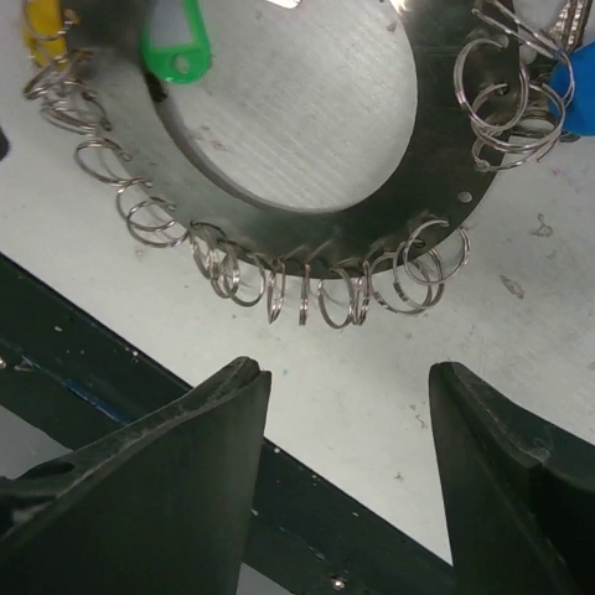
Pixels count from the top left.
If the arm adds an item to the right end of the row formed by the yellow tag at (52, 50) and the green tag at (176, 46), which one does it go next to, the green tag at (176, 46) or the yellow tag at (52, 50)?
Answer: the green tag
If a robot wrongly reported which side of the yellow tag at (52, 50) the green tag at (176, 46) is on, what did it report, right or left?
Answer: left
